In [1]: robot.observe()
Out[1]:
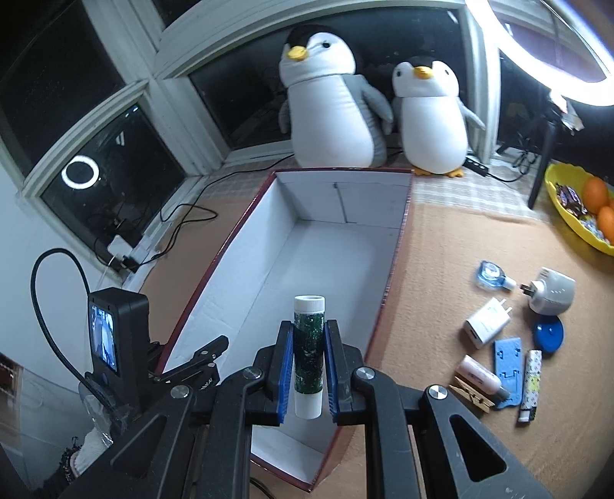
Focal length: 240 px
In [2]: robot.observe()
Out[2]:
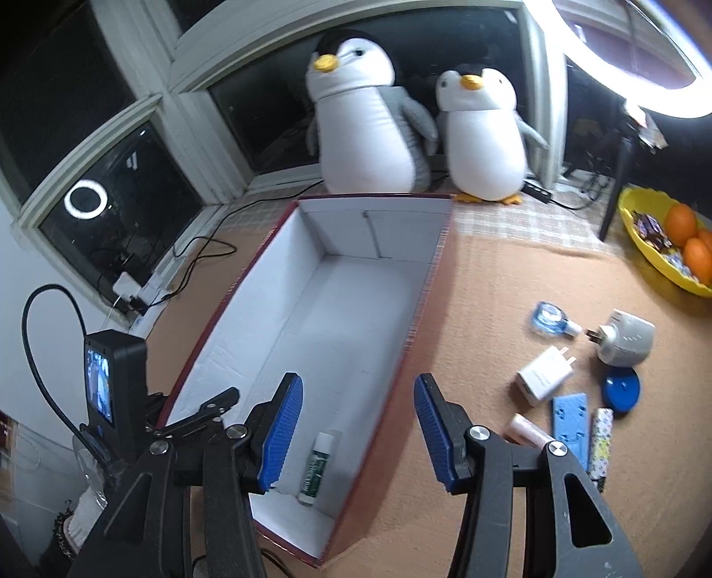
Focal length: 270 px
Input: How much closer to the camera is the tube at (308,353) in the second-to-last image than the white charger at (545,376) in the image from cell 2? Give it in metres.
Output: 0.082 m
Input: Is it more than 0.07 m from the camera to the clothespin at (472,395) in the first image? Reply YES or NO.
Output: YES
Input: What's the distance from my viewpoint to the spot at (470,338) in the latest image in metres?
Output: ~0.262 m
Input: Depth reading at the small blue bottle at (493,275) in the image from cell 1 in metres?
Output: ~0.223 m
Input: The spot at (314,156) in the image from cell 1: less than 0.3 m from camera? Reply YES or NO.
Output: NO
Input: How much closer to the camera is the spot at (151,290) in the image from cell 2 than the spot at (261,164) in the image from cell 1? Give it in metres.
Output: 0.126 m
